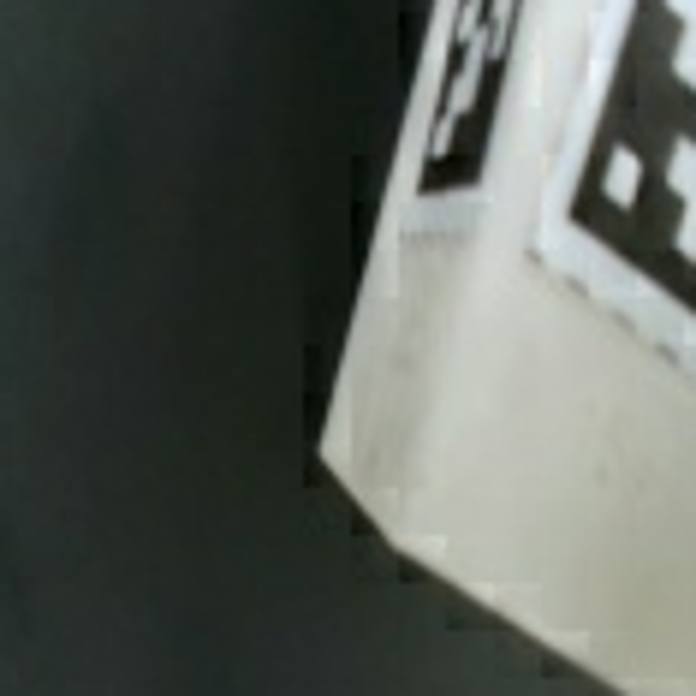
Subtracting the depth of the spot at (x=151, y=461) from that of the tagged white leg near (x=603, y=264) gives -33 mm.
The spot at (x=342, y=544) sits 126 mm from the camera.
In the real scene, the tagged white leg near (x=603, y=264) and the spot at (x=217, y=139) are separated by 49 mm, point to point.
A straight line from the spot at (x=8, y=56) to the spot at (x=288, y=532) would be 49 mm long.
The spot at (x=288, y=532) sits 125 mm from the camera.
